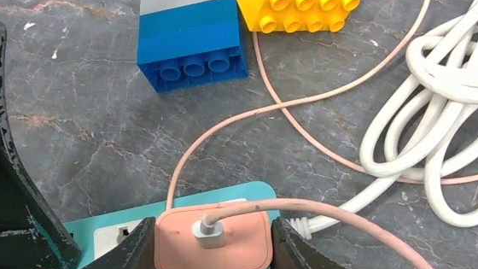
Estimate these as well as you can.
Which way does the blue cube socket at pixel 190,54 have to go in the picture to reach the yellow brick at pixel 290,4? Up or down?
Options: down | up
up
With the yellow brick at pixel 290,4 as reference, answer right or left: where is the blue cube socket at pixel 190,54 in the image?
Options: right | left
left
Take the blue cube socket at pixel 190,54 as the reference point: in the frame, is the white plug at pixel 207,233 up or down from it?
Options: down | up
down
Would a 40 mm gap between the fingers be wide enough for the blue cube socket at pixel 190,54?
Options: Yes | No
No
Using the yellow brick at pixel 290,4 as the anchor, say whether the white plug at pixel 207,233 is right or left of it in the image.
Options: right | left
left
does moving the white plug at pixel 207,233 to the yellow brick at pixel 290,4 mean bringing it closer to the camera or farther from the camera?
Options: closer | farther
farther
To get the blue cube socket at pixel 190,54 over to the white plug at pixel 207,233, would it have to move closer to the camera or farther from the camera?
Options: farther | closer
closer
